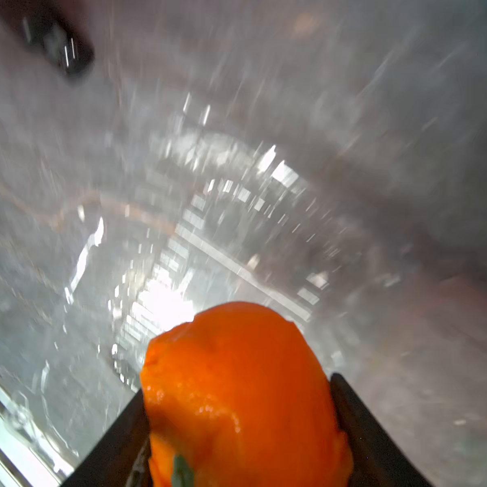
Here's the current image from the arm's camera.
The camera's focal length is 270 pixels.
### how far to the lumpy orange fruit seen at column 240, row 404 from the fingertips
About 3.5 cm

